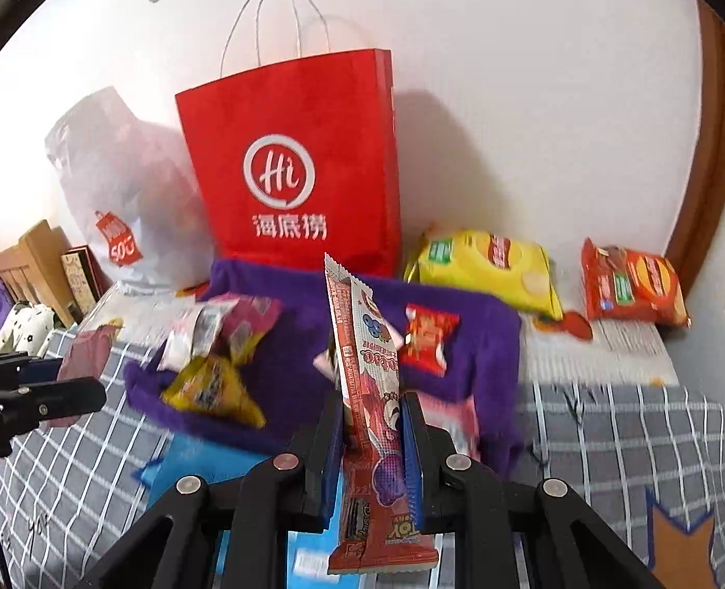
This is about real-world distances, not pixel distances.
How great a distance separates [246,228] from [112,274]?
283 mm

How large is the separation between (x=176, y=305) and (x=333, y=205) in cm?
26.7

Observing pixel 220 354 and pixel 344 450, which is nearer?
pixel 344 450

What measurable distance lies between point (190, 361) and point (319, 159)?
0.213 m

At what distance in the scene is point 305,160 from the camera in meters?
0.292

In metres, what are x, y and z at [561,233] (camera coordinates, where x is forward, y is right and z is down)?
(0.392, 0.285, -0.093)

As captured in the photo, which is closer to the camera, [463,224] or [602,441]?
[602,441]

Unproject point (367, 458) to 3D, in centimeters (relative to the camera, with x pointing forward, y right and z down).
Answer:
(9.7, 0.1, 5.4)

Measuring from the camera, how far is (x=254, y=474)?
68 millimetres

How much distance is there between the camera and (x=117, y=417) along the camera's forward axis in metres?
0.256

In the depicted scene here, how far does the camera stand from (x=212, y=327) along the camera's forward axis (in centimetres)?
24.4

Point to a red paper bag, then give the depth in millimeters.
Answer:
(304, 164), 296 millimeters

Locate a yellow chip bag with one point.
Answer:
(491, 263)

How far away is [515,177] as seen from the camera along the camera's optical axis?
36.7 centimetres

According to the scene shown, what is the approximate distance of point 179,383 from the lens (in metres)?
0.218

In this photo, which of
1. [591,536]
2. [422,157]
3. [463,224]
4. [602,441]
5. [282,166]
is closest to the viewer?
[591,536]

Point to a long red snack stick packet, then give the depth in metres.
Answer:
(371,413), 0.103 metres

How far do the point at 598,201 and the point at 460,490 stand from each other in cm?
45.6

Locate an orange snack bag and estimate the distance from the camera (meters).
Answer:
(630,284), 0.308 meters

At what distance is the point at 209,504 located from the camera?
6.0 cm

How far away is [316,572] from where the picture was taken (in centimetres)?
12.0
